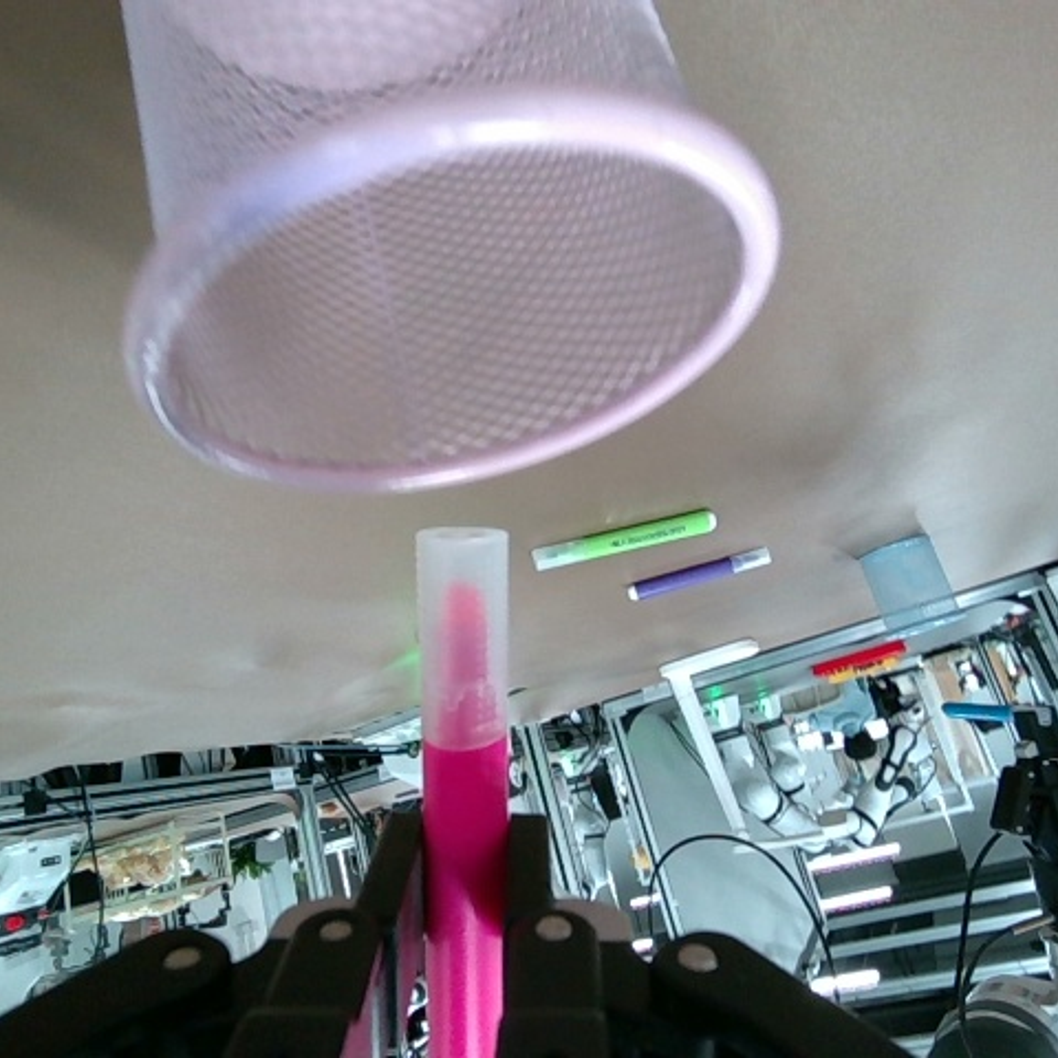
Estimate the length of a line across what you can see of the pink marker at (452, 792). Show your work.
Real size ≈ 1.3 cm
Edges: (424, 793), (506, 792)
Size in the image = √((506 - 424)² + (793 - 792)²) = 82 px
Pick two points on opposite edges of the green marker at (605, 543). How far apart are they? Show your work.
Real size ≈ 13.0 cm
Edges: (535, 559), (715, 519)
Size in the image = √((715 - 535)² + (559 - 519)²) = 184 px
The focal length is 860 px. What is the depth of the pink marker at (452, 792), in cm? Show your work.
Distance from the camera = focal length · real size / size in the image = 860 · 1.3 / 82 = 13.6 cm
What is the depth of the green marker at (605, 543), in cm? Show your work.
Distance from the camera = focal length · real size / size in the image = 860 · 13.0 / 184 = 60.8 cm
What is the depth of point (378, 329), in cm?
16.1
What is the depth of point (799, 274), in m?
0.319
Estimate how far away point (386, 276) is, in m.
0.164
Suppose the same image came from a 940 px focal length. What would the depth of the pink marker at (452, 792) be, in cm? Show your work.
Distance from the camera = focal length · real size / size in the image = 940 · 1.3 / 82 = 14.9 cm
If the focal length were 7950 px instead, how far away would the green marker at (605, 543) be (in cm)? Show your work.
Distance from the camera = focal length · real size / size in the image = 7950 · 13.0 / 184 = 561.7 cm
